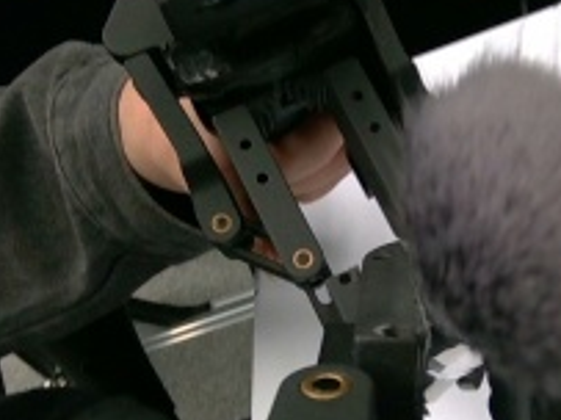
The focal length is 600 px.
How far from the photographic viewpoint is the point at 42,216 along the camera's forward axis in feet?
1.033

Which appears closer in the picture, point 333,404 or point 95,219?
point 333,404

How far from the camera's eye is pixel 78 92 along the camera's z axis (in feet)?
0.915

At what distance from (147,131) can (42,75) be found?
0.076 m

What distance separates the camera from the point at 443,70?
44.3 cm

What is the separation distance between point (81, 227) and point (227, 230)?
0.145 metres

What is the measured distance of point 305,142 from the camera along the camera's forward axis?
21.1cm

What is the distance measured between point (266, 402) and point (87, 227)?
117mm

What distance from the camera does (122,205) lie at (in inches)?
10.86

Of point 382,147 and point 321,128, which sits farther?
point 321,128

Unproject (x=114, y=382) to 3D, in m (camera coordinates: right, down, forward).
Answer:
(-0.123, 0.132, 0.478)

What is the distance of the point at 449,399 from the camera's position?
24.6cm

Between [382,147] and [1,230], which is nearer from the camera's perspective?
[382,147]

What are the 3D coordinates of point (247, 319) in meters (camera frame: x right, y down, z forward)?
(-0.066, 0.236, 1.315)

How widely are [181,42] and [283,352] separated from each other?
0.186 meters

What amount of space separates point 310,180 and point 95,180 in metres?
0.101

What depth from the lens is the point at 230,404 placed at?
116.4 cm

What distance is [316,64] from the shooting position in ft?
0.600

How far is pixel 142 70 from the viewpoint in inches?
7.23

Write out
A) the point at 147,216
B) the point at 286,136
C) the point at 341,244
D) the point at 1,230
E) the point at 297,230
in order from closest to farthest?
the point at 297,230
the point at 286,136
the point at 147,216
the point at 1,230
the point at 341,244

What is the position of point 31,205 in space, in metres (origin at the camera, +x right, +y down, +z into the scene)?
(-0.116, -0.001, 0.314)

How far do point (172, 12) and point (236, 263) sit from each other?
1334 millimetres

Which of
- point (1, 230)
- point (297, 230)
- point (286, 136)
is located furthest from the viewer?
point (1, 230)
